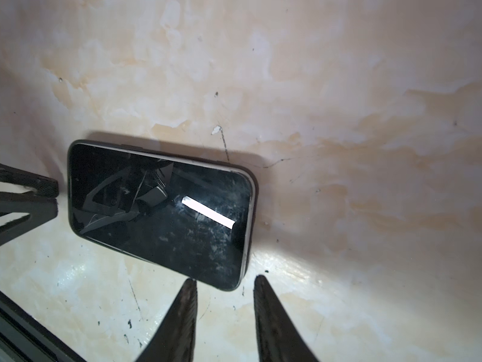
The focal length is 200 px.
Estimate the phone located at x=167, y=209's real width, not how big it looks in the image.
75 mm
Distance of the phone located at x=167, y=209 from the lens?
136 mm
